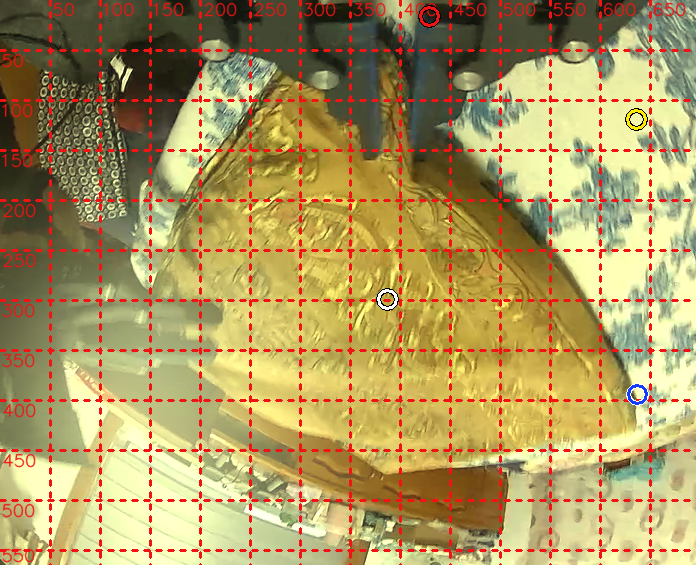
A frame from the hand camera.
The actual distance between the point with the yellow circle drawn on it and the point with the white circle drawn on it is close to 14.6 cm.
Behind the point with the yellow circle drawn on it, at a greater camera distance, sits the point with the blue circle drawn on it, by 12.7 cm.
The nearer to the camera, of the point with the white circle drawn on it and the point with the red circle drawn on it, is the point with the red circle drawn on it.
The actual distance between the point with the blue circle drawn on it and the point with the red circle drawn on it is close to 32.4 cm.
